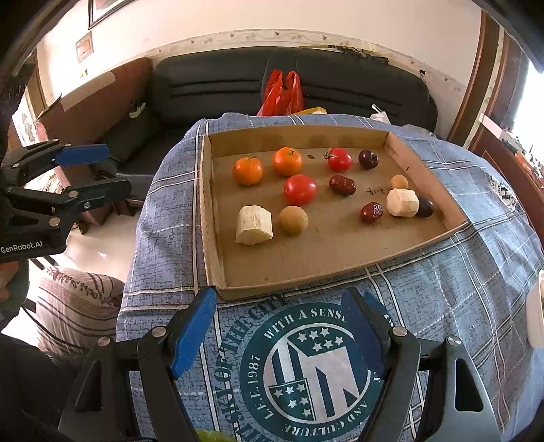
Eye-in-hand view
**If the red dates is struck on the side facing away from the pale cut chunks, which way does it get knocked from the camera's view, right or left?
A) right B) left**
B

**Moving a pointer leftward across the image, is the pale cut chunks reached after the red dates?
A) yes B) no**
A

